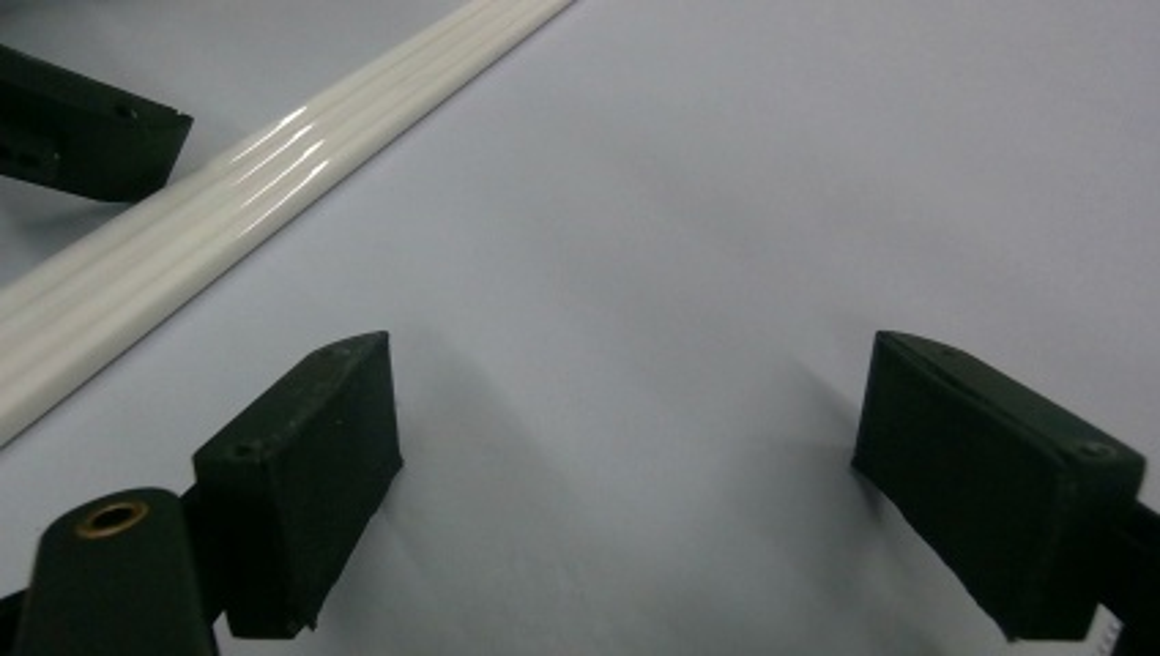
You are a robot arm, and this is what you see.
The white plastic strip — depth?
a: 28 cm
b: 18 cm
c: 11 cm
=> c
